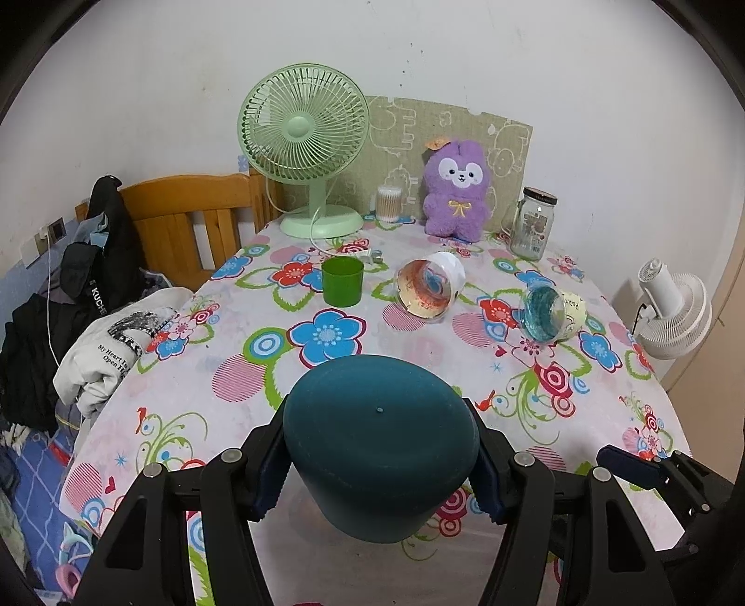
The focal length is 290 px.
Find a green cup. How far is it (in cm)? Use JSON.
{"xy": [342, 272], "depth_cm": 35.8}
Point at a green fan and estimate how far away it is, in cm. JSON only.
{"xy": [303, 123], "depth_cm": 34.0}
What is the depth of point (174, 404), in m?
0.217
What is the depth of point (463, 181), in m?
0.491
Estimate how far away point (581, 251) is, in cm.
61.6
